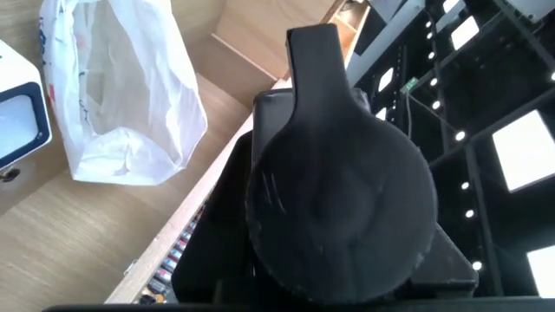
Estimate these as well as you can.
**I'd like to know the distance between pixel (16, 129) and pixel (54, 204). In cm, please. Digits only.**
27.2

**Looking at this photo, what's the depth of pixel (77, 260) (cm)? Digits only.**
48.2

**For my depth test, please say which of pixel (54, 204) and pixel (85, 16) is the farther object.**
pixel (54, 204)

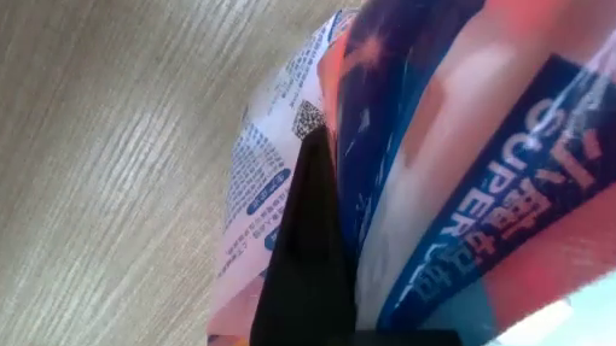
**I'd like to know the distance between pixel (82, 129) and pixel (22, 15). In cm, please. Digits only.**
6.0

**Looking at this photo, what's the depth of pixel (296, 7) (cm)? Digits only.**
18.1

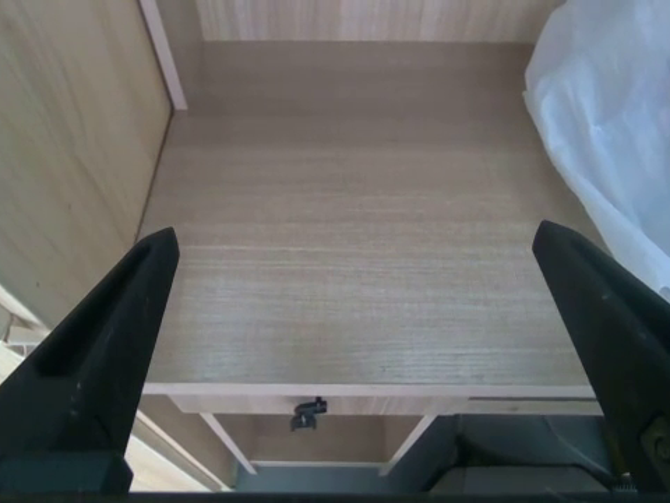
**I'd like to know the distance between pixel (189, 313) and pixel (113, 382). In cm, please. Digits only.**
29.5

**Looking at this photo, what's the depth of pixel (338, 383) (cm)? Digits only.**
34.4

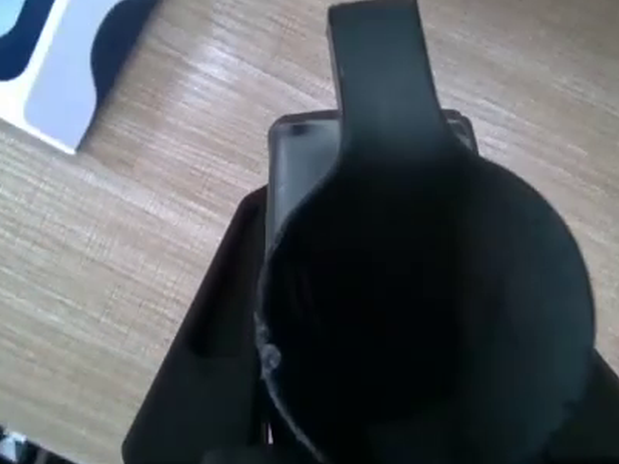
**I'd like to know the distance between pixel (127, 264) and pixel (98, 248). In cm, please. Digits only.**
1.5

**Looking at this photo, what's the depth of pixel (582, 87) (cm)? Digits only.**
22.9

